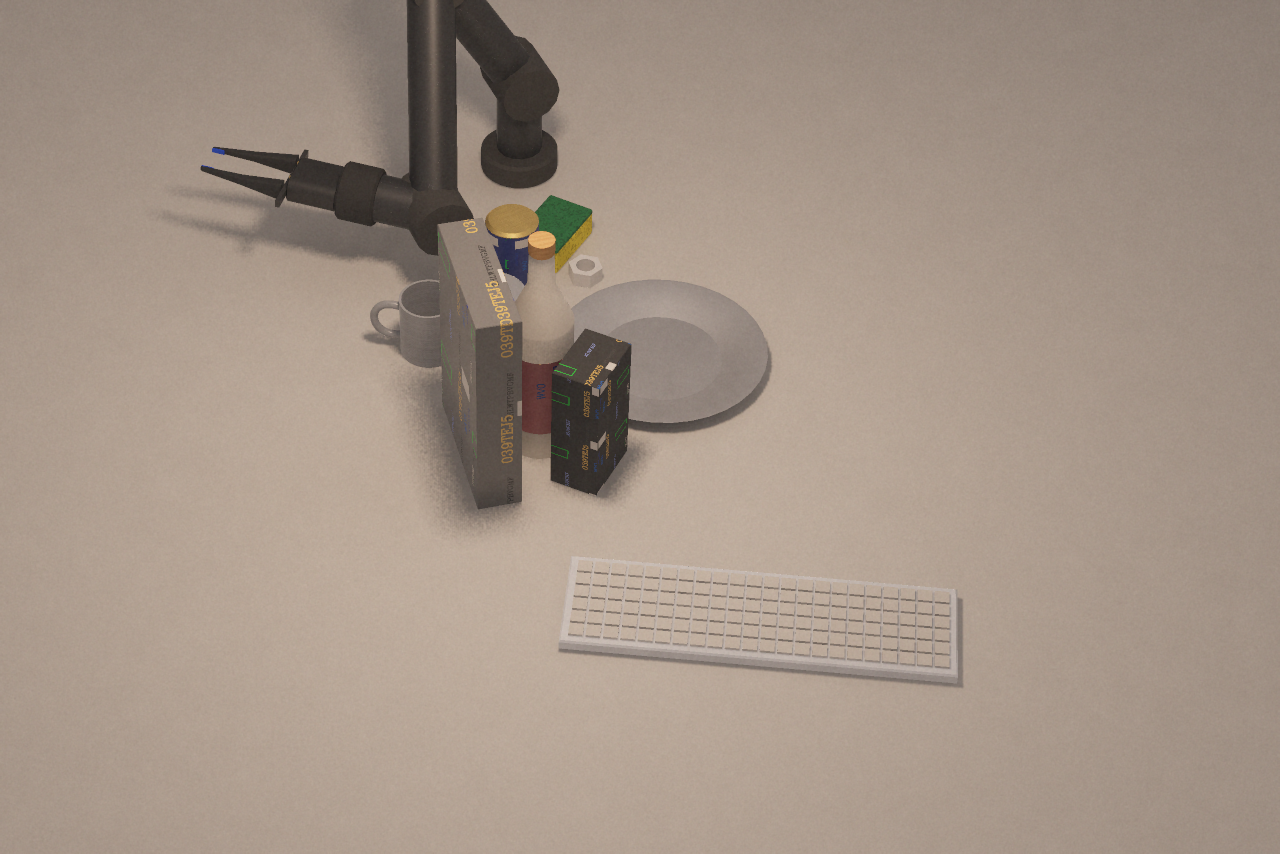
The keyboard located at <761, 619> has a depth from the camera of 2.75 metres.
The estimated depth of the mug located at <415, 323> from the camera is 3.01 metres.
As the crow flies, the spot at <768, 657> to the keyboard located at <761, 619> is 0.06 metres.
